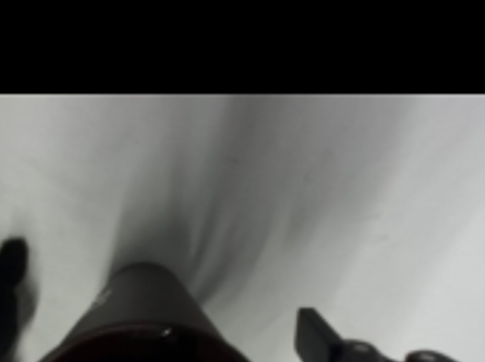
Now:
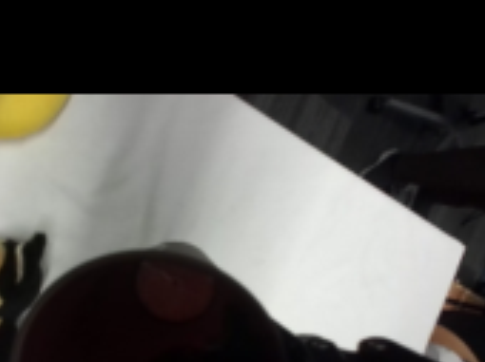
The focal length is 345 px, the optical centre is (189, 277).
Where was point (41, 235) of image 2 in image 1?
[17, 241]
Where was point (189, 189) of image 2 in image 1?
[248, 131]
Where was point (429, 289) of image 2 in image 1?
out of view
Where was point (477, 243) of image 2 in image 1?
out of view
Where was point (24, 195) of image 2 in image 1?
out of view
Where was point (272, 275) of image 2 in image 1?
[402, 262]
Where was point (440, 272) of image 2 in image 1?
out of view
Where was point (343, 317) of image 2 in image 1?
out of view
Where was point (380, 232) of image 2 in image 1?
out of view
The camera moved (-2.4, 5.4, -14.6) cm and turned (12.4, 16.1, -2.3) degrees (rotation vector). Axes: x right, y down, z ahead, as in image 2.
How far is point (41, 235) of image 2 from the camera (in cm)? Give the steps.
Same point in image 1: (17, 241)
Lens distortion: small
Corrected for the turn = (17, 241) rotated by (-12.4, -16.1, 2.3) degrees = (-127, 306)
Parallax in x = -127 - 41 = -168 px
Pixels from centre = -127 - 189 = -316 px
Depth = (focal length · move right - pixels from centre · move ahead) / parallax = (345 · (-2.4) - (-316) · (-14.6)) / (-168) = (-828 - 4613.6) / (-168) = -5441.6 / (-168) = 32.4 cm
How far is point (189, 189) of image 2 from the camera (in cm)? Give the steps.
Same point in image 1: (248, 131)
Lens distortion: small
Corrected for the turn = (248, 131) rotated by (-12.4, -16.1, 2.3) degrees = (153, 215)
Parallax in x = 153 - 189 = -36 px
Pixels from centre = 153 - 189 = -36 px
Depth = (focal length · move right - pixels from centre · move ahead) / parallax = (345 · (-2.4) - (-36) · (-14.6)) / (-36) = (-828 - 525.6) / (-36) = -1353.6 / (-36) = 37.6 cm
